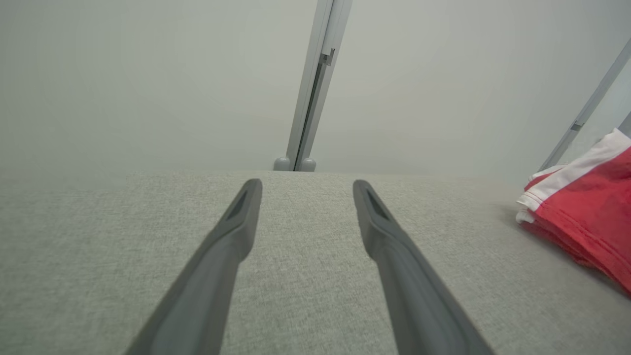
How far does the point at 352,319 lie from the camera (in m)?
0.147

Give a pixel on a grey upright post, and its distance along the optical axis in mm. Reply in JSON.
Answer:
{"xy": [313, 88], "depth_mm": 554}

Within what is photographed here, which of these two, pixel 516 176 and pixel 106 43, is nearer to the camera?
pixel 106 43

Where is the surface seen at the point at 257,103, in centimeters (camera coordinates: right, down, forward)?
(-12.2, -14.2, 51.0)

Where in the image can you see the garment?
(586, 206)

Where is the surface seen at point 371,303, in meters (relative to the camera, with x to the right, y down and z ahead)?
(0.037, 0.088, 0.159)

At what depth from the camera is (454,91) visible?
2.136 feet

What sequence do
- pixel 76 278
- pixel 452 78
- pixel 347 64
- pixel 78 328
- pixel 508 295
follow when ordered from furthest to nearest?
pixel 452 78, pixel 347 64, pixel 508 295, pixel 76 278, pixel 78 328

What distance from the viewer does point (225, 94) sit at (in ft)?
1.577

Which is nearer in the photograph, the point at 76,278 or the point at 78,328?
the point at 78,328

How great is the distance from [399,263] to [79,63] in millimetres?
558

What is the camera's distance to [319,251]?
0.191 metres

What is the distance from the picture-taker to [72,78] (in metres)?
0.388

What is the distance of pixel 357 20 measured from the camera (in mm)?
486

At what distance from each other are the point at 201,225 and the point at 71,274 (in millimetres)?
80

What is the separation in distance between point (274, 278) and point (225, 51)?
429mm

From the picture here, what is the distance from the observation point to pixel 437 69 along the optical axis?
0.599 metres

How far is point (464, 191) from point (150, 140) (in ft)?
1.896

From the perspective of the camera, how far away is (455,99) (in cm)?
66.5
